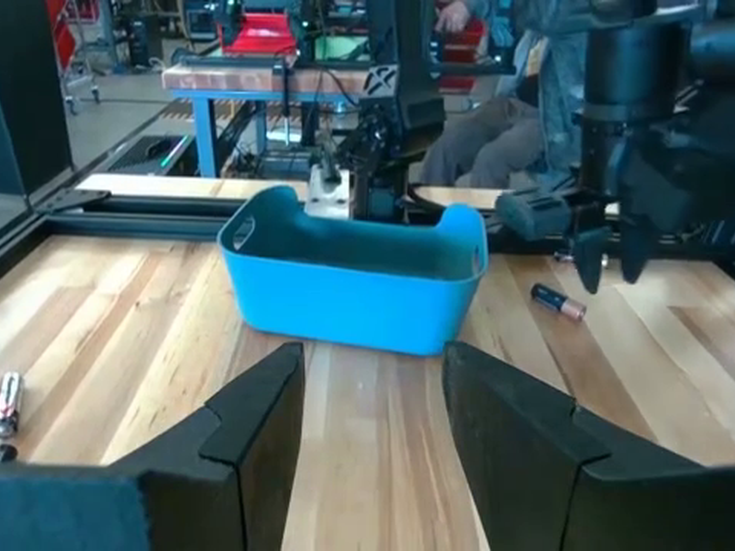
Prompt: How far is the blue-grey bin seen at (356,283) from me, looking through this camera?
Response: 34.8 centimetres

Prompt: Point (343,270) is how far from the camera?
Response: 34.2 centimetres

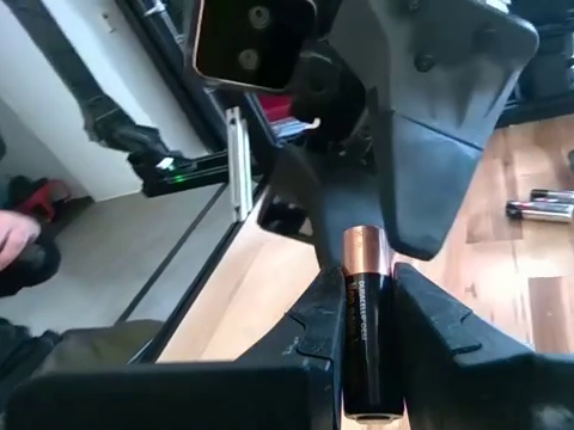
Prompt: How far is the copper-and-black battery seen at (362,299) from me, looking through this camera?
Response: 9.4 centimetres

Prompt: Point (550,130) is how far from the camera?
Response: 36.5 centimetres

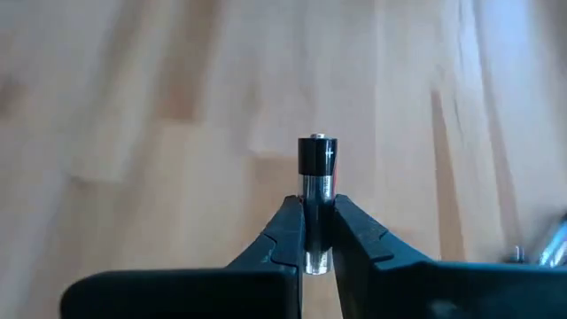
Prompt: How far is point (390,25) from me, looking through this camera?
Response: 24.5 centimetres

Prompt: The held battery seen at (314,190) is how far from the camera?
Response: 9.9 centimetres

